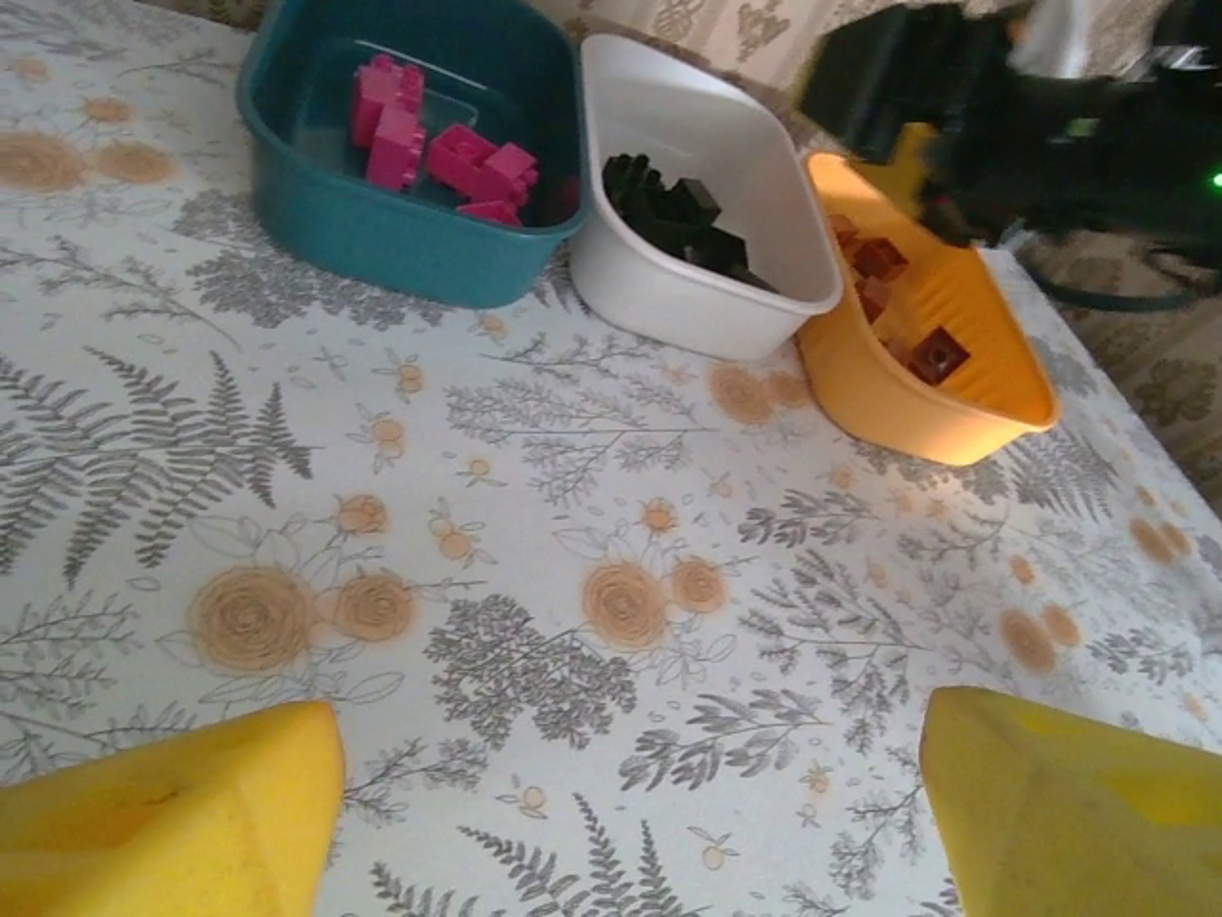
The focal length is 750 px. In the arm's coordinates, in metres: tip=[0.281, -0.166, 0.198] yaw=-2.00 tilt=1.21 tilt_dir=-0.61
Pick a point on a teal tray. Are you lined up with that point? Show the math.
Teal tray: pixel (384, 237)
Going straight down, the gripper lands: below the picture
Gap right in the picture ≈ -0.059 m
Gap up in the picture ≈ 0.260 m
Picture right, in the arm's axes = (cos(yaw), sin(yaw)) = (cos(-2.00), sin(-2.00)) = (-0.416, -0.909)
Picture up, in the arm's axes = (-sin(yaw), cos(yaw)) = (0.909, -0.416)
Move = gap right · picture right + gap up · picture up = -0.059 · (-0.416, -0.909) + 0.260 · (0.909, -0.416) = (0.261, -0.055) m
Target = tip + move = (0.281, -0.166) + (0.261, -0.055) = (0.542, -0.221) m
Length of the move = √(0.261² + (-0.055)²) = 0.267 m
Lined up (within 0.02 m)? 0.267 ≥ 0.02, so no
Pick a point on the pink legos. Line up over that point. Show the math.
Pink legos: pixel (394, 146)
Going straight down, the gripper lands: below the picture
Gap right in the picture ≈ -0.071 m
Gap up in the picture ≈ 0.348 m
Picture right, in the arm's axes = (cos(yaw), sin(yaw)) = (cos(-2.00), sin(-2.00)) = (-0.416, -0.909)
Picture up, in the arm's axes = (-sin(yaw), cos(yaw)) = (0.909, -0.416)
Move = gap right · picture right + gap up · picture up = -0.071 · (-0.416, -0.909) + 0.348 · (0.909, -0.416) = (0.346, -0.080) m
Target = tip + move = (0.281, -0.166) + (0.346, -0.080) = (0.627, -0.246) m
Length of the move = √(0.346² + (-0.080)²) = 0.355 m
Lined up already (within 0.02 m)? 0.355 ≥ 0.02, so no
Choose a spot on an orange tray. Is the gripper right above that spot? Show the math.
Orange tray: pixel (917, 409)
Going straight down, the gripper lands: below the picture
Gap right in the picture ≈ 0.245 m
Gap up in the picture ≈ 0.269 m
Picture right, in the arm's axes = (cos(yaw), sin(yaw)) = (cos(-2.00), sin(-2.00)) = (-0.416, -0.909)
Picture up, in the arm's axes = (-sin(yaw), cos(yaw)) = (0.909, -0.416)
Move = gap right · picture right + gap up · picture up = 0.245 · (-0.416, -0.909) + 0.269 · (0.909, -0.416) = (0.143, -0.335) m
Target = tip + move = (0.281, -0.166) + (0.143, -0.335) = (0.424, -0.501) m
Length of the move = √(0.143² + (-0.335)²) = 0.364 m
Lined up (within 0.02 m)? 0.364 ≥ 0.02, so no
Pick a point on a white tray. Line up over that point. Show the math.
White tray: pixel (688, 308)
Going straight down, the gripper lands: below the picture
Gap right in the picture ≈ 0.101 m
Gap up in the picture ≈ 0.297 m
Picture right, in the arm's axes = (cos(yaw), sin(yaw)) = (cos(-2.00), sin(-2.00)) = (-0.416, -0.909)
Picture up, in the arm's axes = (-sin(yaw), cos(yaw)) = (0.909, -0.416)
Move = gap right · picture right + gap up · picture up = 0.101 · (-0.416, -0.909) + 0.297 · (0.909, -0.416) = (0.228, -0.215) m
Target = tip + move = (0.281, -0.166) + (0.228, -0.215) = (0.509, -0.381) m
Length of the move = √(0.228² + (-0.215)²) = 0.313 m
Lined up already (within 0.02 m)? 0.313 ≥ 0.02, so no
